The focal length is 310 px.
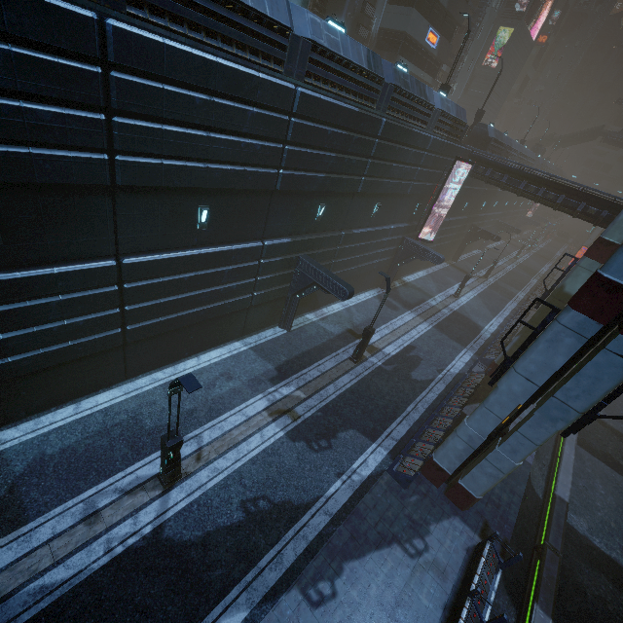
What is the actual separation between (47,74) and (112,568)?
12.3 meters

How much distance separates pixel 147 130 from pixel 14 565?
1198cm

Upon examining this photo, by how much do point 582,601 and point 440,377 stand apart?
1070cm

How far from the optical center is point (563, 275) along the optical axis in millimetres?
17359

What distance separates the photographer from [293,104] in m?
11.3

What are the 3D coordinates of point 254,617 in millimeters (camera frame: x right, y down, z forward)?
(-1572, 8454, 8602)

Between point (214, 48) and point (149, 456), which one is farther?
point (149, 456)

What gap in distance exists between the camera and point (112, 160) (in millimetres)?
8500

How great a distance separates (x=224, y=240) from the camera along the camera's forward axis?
1275 cm

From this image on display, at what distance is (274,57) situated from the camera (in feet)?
34.4

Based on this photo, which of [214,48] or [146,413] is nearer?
[214,48]

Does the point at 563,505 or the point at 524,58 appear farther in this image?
the point at 524,58

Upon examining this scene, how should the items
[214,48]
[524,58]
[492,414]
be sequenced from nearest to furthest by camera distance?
[214,48] → [492,414] → [524,58]

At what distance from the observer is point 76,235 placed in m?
8.88

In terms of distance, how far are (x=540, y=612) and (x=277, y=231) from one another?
698 inches

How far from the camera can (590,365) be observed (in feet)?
28.7

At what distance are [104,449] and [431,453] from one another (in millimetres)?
12693

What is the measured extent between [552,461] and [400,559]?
12.9m

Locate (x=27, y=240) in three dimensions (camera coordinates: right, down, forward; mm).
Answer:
(-7437, -1850, 8164)

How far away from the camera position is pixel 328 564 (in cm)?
1008

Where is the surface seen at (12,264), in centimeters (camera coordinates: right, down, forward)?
(-790, -125, 822)

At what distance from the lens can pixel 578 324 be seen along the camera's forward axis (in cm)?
870

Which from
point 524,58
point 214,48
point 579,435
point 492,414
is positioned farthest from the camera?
point 524,58
